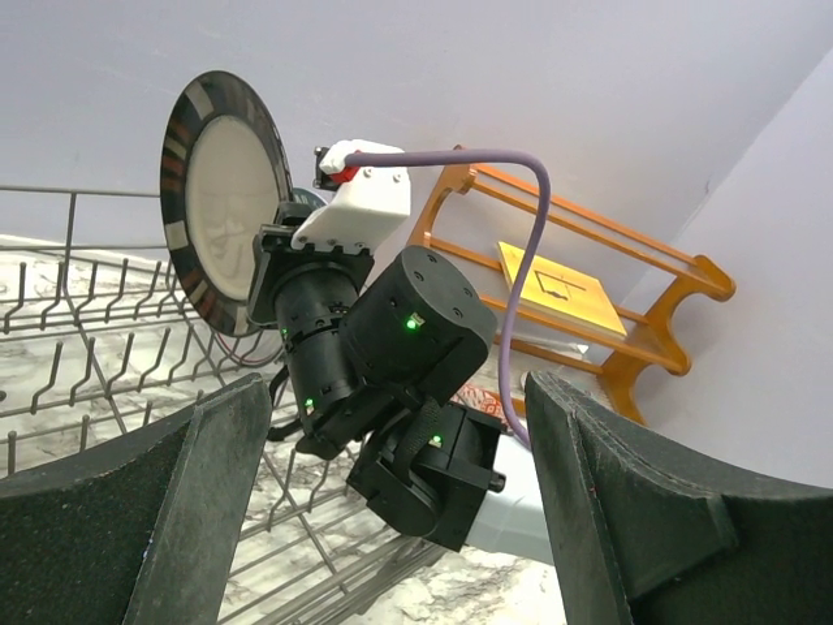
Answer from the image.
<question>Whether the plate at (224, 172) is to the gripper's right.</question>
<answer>no</answer>
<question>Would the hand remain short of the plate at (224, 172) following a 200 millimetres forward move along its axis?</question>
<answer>yes</answer>
